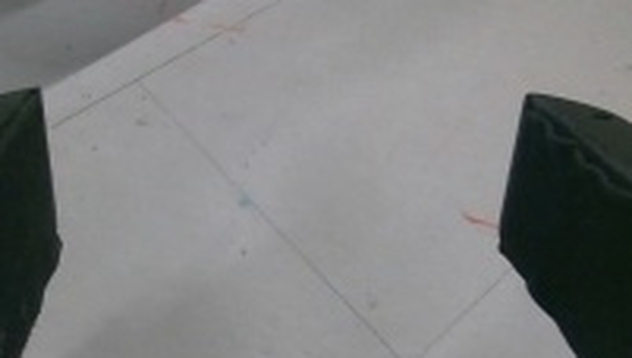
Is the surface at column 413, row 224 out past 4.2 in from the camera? Yes.
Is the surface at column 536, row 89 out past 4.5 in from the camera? Yes.
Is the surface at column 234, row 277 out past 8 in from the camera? No.
